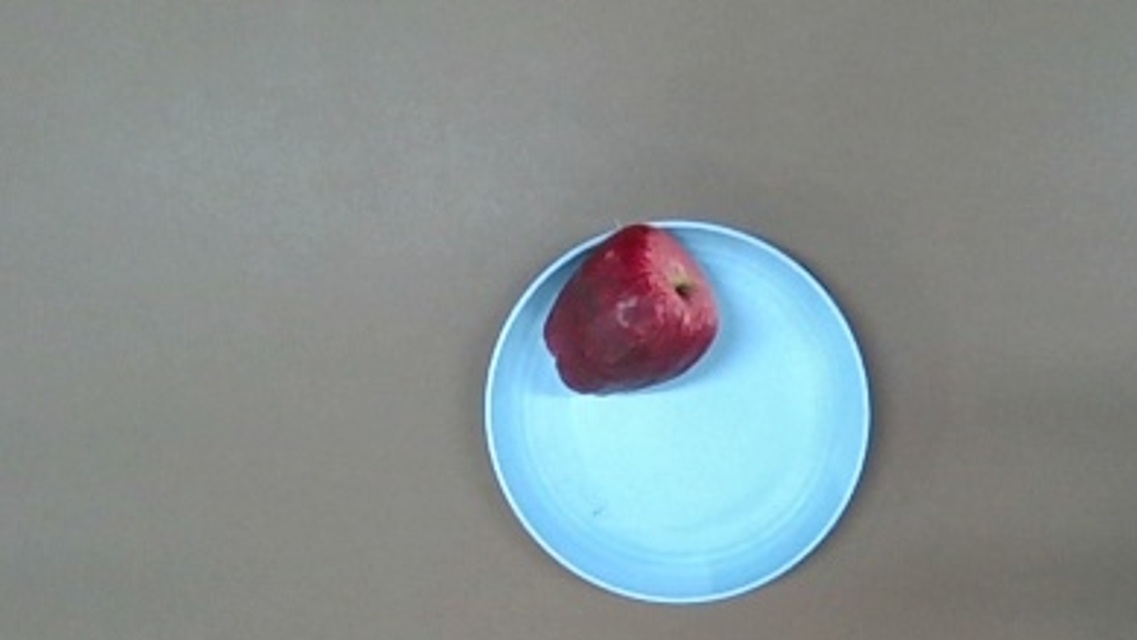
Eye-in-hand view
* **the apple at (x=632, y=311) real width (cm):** 8
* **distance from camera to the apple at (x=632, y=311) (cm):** 52
